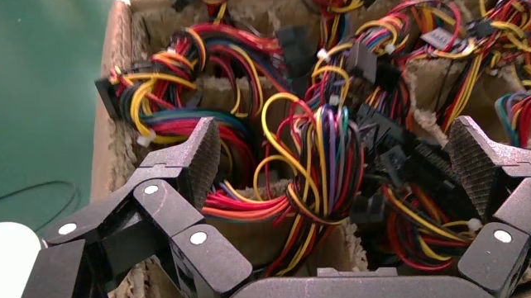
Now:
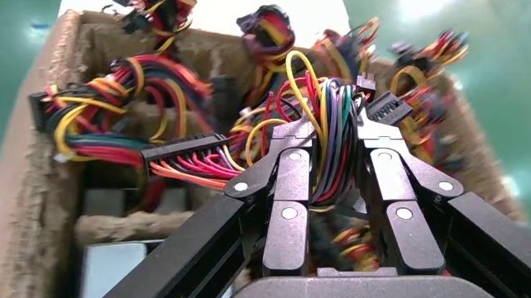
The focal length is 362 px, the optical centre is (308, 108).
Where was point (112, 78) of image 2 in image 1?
[174, 51]
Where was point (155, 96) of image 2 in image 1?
[223, 67]
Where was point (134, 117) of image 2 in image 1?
[207, 94]
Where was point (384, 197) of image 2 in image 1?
on the gripper
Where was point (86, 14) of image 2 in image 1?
[134, 3]
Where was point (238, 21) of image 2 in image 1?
out of view
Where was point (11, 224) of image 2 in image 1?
hidden
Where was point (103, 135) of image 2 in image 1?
[180, 110]
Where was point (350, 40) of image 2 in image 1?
out of view
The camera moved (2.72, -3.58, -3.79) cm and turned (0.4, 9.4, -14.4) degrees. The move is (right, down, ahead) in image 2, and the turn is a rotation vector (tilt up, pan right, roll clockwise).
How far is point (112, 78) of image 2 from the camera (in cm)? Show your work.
Match in image 1: (174, 51)
Lens distortion: small
With the camera's turn undone = (174, 51) rotated by (-0.4, -9.4, 14.4) degrees = (123, 8)
Disparity in y = 8 - 78 = -70 px
Pixels from centre = 8 - 108 = -100 px
Depth = (focal length * move down - pixels from centre * move ahead) / disparity = (362 * (-3.58) - (-100) * (-3.79)) / (-70) = (-1295.96 - 379) / (-70) = -1674.96 / (-70) = 23.9 cm
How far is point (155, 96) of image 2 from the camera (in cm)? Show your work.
Match in image 1: (223, 67)
Lens distortion: small
With the camera's turn undone = (223, 67) rotated by (-0.4, -9.4, 14.4) degrees = (172, 39)
Disparity in y = 39 - 96 = -57 px
Pixels from centre = 39 - 108 = -69 px
Depth = (focal length * move down - pixels from centre * move ahead) / disparity = (362 * (-3.58) - (-69) * (-3.79)) / (-57) = (-1295.96 - 261.51) / (-57) = -1557.47 / (-57) = 27.3 cm
